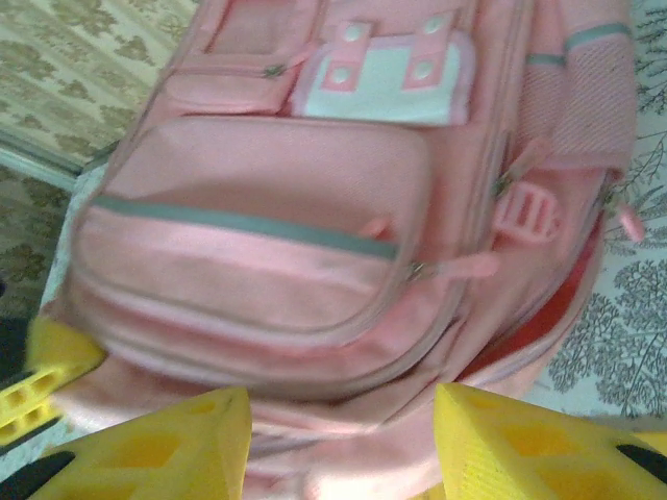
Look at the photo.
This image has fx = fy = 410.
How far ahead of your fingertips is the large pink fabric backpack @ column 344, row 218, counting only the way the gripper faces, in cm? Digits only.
15.0
